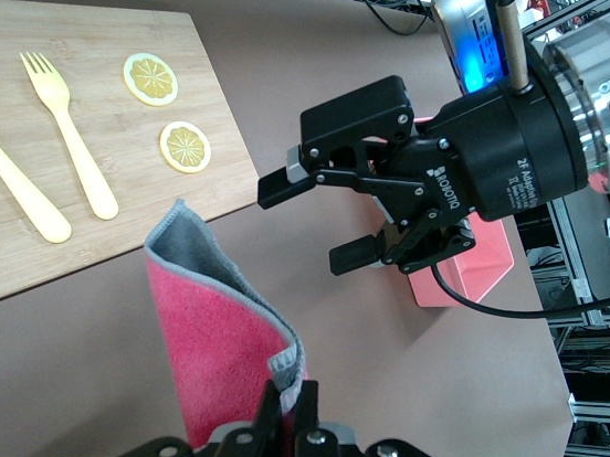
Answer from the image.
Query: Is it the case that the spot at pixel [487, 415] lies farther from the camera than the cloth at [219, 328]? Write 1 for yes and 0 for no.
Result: 1
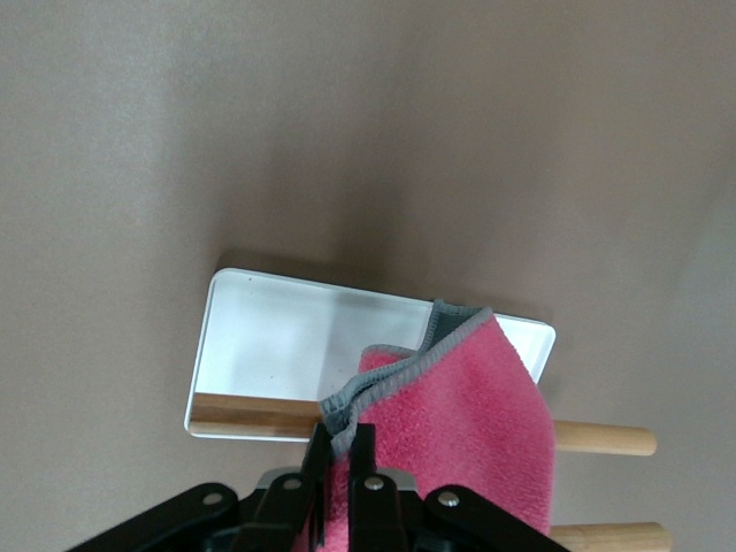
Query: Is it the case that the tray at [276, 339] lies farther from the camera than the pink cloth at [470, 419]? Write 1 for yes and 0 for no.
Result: 1
